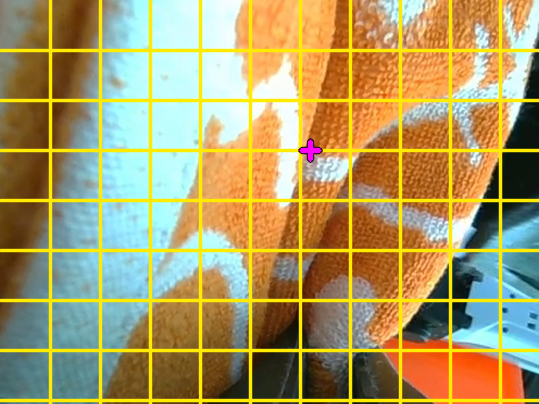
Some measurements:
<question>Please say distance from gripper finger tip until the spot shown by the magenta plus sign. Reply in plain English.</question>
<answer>Approximately 2.3 in.</answer>
